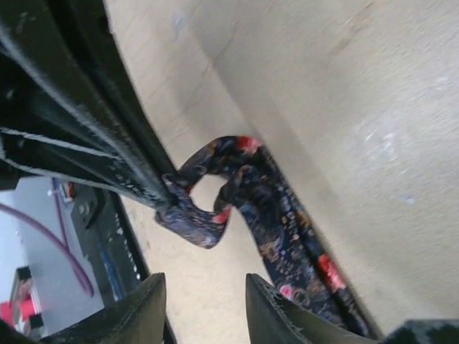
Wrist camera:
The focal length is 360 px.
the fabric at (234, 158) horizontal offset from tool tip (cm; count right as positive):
+1.7
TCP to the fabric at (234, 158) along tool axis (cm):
7.0
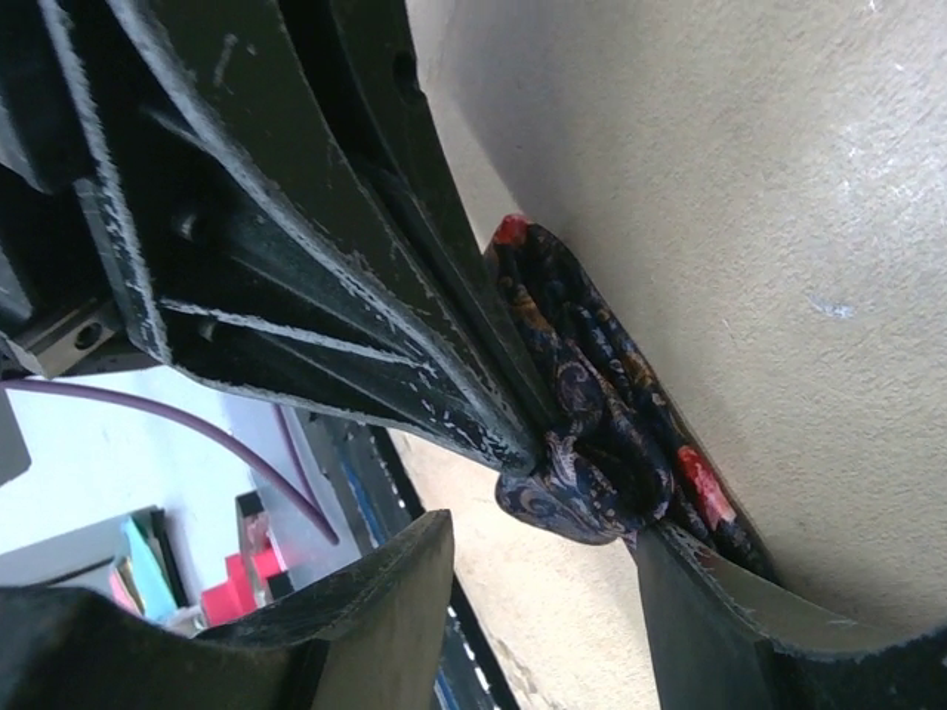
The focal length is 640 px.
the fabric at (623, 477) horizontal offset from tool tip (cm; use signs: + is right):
+1.8
